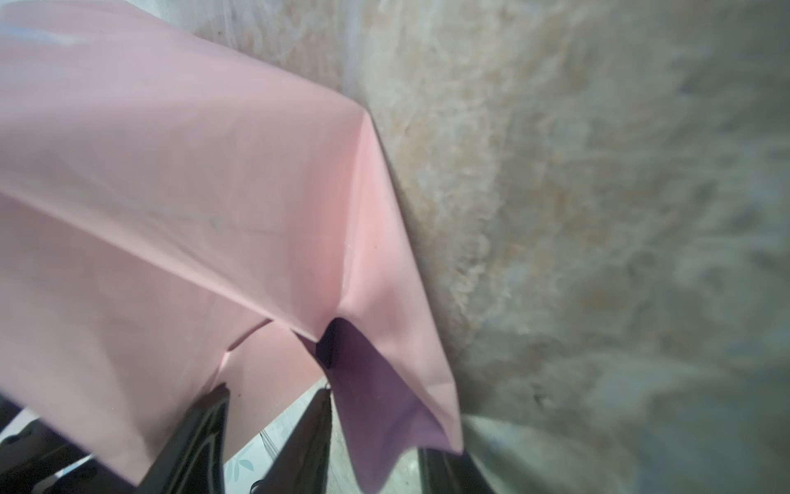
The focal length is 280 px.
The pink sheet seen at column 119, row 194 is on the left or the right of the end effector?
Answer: left
